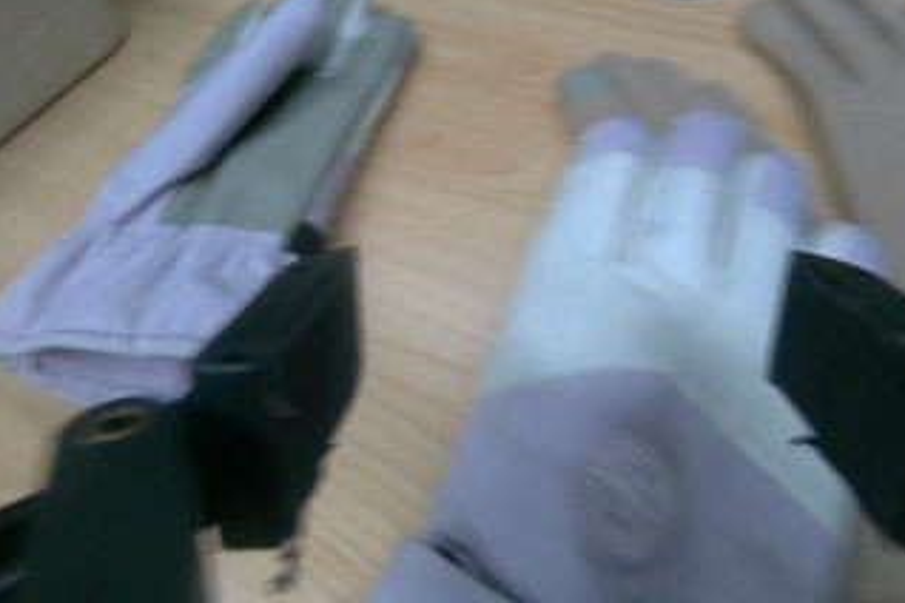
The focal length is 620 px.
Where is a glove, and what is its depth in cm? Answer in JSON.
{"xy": [132, 291], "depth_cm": 21.7}
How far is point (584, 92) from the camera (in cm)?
27.1
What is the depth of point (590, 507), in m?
0.15
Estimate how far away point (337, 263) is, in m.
0.09
